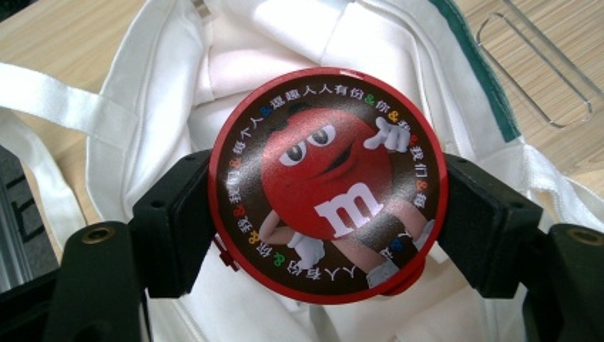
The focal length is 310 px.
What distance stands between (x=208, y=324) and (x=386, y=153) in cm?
15.4

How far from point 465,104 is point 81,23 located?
1.168 ft

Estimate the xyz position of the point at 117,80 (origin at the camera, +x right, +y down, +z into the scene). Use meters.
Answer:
(-0.110, -0.054, 0.182)

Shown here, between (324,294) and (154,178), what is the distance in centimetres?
17.1

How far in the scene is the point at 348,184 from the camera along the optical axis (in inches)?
2.79

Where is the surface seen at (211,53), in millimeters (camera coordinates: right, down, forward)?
(-73, -95, 250)

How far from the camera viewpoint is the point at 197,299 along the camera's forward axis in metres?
0.18

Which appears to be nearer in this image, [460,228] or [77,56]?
[460,228]

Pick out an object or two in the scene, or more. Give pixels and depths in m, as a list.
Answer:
- red tin [328,185]: 0.071 m

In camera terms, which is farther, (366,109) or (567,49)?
(567,49)

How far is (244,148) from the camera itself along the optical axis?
0.07 metres

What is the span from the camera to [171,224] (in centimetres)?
6.7

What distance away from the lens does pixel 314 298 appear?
0.226 feet

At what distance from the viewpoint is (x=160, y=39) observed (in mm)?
210

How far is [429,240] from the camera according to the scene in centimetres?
7.1

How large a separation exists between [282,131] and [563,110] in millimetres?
270

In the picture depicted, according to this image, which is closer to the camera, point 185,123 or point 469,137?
point 469,137

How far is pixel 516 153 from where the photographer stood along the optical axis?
0.14 metres
